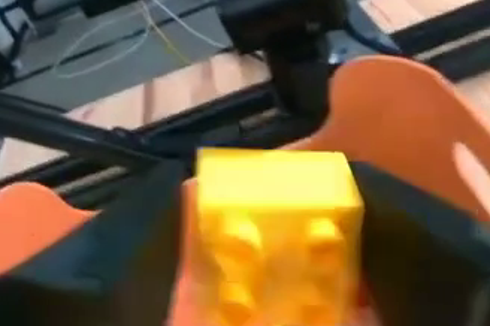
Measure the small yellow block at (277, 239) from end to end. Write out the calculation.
Physical size: about 3.4 cm
Edges: (274, 324), (281, 152)
Size in the image = sqrt((281 - 274)^2 + (324 - 152)^2) = 172 px
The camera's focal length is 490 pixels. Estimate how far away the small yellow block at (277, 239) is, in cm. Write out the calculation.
Depth = focal length * physical size / size in the image = 490 * 3.4 / 172 = 9.7 cm
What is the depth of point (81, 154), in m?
0.386
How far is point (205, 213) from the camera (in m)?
0.090
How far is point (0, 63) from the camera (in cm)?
298.1
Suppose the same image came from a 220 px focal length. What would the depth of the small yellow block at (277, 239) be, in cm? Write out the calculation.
Depth = focal length * physical size / size in the image = 220 * 3.4 / 172 = 4.3 cm
